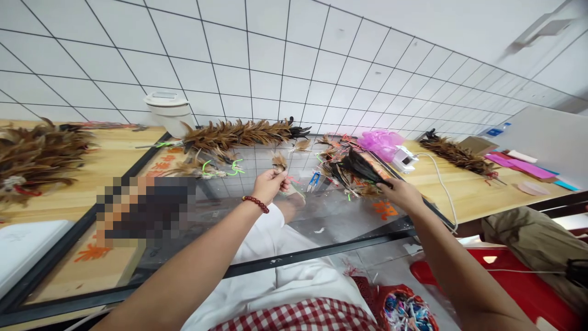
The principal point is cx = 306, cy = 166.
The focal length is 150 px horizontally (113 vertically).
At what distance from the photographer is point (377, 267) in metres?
0.935

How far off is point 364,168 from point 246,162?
25.43 inches

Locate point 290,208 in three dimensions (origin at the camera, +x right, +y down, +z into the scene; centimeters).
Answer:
(-9.0, 31.6, 82.5)

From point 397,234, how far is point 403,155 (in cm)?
42.2

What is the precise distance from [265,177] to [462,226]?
1.295m

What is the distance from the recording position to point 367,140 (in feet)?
2.178

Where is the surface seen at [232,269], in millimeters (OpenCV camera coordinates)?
(-118, 217, 232)

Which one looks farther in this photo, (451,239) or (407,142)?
(407,142)

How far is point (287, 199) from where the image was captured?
81.3cm

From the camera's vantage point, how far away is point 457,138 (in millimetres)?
1082

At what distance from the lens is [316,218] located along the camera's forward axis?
45.65 inches

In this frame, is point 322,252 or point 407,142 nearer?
point 322,252

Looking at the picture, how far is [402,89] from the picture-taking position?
605 mm

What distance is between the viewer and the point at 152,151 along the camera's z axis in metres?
0.414

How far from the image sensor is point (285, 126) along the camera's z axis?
57.5 cm

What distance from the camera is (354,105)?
0.621 metres

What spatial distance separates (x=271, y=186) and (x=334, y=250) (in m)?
0.216

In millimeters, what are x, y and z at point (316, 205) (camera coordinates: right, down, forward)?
(86, 437, 1230)

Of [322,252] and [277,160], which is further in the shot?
[277,160]

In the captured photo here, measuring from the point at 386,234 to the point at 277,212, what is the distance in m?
0.307

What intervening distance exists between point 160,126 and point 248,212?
559 millimetres
